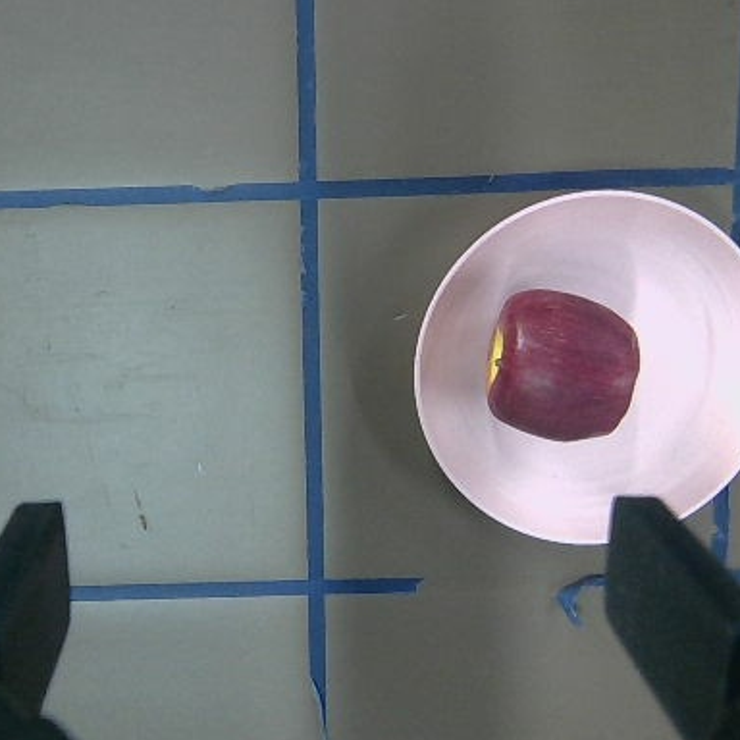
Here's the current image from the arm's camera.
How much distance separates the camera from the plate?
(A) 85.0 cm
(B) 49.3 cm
(B) 49.3 cm
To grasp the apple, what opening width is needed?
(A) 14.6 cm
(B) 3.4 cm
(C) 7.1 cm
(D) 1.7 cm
(C) 7.1 cm
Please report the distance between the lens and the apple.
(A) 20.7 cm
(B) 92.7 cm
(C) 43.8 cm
(C) 43.8 cm
